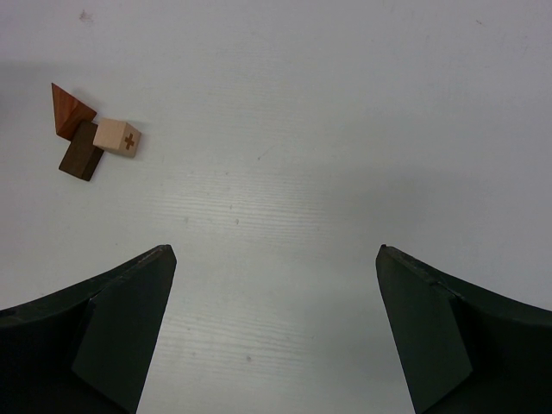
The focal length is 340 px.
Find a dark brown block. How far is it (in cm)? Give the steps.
Position in the image: (81, 159)
Edges: (73, 175), (97, 125)
Apparent size = √((97 − 73)² + (175 − 125)²) = 55 px
Physical size ≈ 5.7 cm
Distance from the camera = focal length × physical size ÷ apparent size = 340 × 5.7 ÷ 55 = 35.2 cm
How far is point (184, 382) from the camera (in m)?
0.323
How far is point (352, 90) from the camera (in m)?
0.348
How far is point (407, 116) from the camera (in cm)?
33.8
